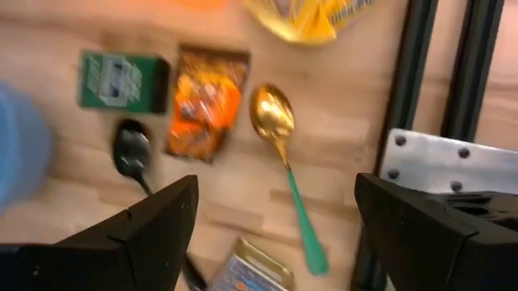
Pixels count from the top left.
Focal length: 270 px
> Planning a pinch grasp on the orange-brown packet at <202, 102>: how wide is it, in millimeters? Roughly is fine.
65 millimeters
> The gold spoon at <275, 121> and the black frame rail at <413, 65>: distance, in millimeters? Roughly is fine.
137 millimeters
